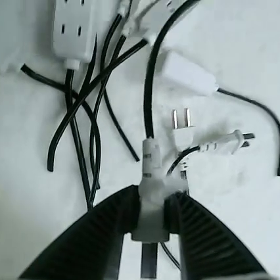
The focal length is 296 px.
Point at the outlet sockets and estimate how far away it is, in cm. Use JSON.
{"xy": [77, 25], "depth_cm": 22.0}
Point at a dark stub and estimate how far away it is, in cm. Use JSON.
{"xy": [147, 262], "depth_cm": 13.3}
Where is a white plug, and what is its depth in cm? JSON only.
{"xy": [151, 197], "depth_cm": 13.2}
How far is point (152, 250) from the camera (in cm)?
13.3
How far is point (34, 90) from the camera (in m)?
0.229
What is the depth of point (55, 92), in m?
0.233
